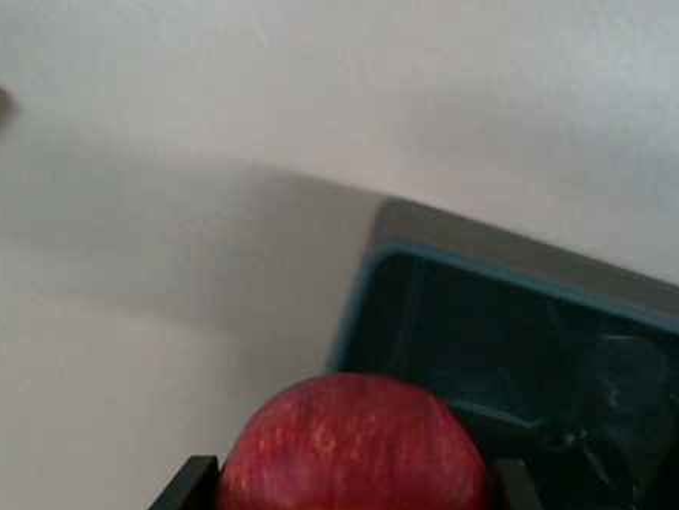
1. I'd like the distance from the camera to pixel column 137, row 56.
29.7 cm, roughly.
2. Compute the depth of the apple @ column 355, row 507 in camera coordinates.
Approximately 12.0 cm.
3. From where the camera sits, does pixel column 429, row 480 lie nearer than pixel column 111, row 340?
Yes
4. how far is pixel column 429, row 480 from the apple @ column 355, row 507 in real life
Just about 1.7 cm.
